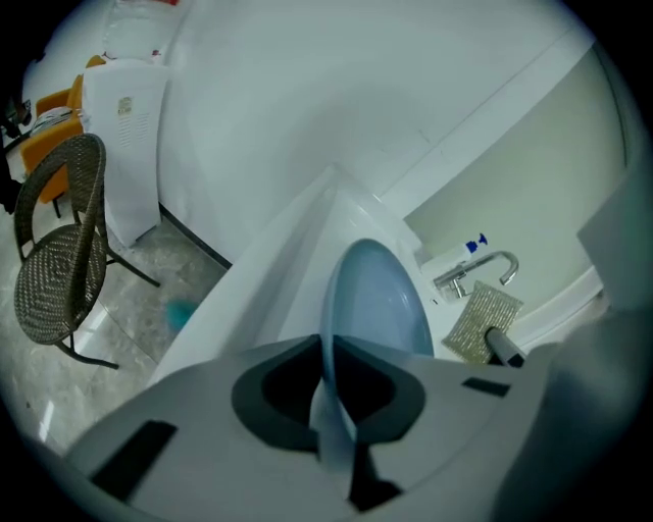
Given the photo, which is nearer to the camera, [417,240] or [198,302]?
[417,240]

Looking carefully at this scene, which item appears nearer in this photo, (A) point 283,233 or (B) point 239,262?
(B) point 239,262

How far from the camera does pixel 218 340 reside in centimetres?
7.0

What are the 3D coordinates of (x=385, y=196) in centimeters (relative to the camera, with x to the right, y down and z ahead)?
(16.0, -17.5, 38.5)

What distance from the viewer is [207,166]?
16.92 inches

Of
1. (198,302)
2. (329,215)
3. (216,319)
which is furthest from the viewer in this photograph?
(198,302)

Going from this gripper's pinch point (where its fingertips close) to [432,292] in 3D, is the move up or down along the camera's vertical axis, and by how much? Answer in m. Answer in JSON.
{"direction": "down", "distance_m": 0.050}

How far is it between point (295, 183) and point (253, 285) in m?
0.404

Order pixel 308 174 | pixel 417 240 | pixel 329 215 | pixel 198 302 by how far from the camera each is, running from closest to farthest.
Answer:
pixel 329 215 → pixel 308 174 → pixel 417 240 → pixel 198 302

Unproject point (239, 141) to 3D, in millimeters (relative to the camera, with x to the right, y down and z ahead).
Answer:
(-262, -362, 360)

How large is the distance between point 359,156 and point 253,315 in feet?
1.329

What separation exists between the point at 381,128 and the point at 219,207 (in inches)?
24.55

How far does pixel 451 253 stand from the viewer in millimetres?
343

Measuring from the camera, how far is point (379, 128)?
0.934ft

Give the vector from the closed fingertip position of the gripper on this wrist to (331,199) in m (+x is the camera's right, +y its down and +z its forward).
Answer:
(0.002, -0.181, 0.197)

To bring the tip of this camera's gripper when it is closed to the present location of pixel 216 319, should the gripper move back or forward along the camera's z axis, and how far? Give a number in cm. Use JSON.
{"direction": "back", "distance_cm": 3.5}

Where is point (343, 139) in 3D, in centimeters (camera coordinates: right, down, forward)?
(4.2, -29.8, 31.8)

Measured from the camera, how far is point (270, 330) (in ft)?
0.362

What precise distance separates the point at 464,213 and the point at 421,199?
0.299 meters

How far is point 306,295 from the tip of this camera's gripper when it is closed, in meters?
0.055

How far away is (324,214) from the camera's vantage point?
263 mm

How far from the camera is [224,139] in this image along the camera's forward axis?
0.359 meters

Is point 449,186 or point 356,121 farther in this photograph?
point 449,186

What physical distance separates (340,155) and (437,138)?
9.57 inches

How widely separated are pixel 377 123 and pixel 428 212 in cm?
38.0

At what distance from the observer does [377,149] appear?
0.316 meters

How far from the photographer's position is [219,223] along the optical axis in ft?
1.957
